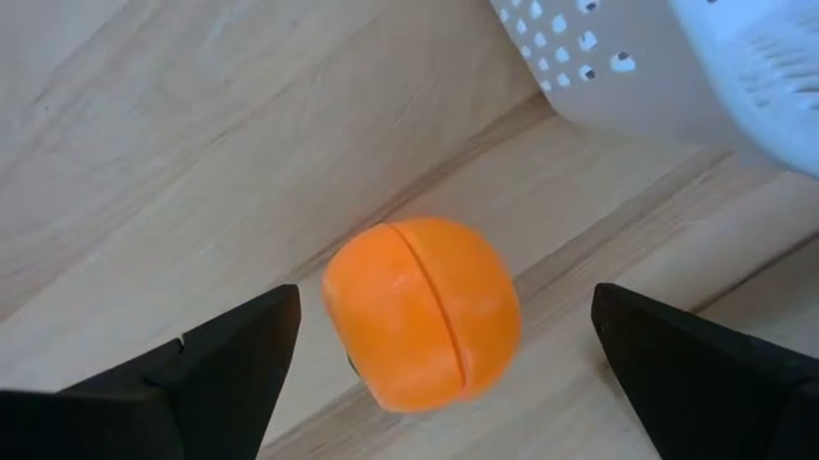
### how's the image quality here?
it's a bit soft and blurry, but well lit enough to make things out.

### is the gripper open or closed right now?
the gripper is open, with a wide gap between its two fingers.

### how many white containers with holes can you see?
just one

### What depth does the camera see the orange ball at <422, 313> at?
Approximately 10cm

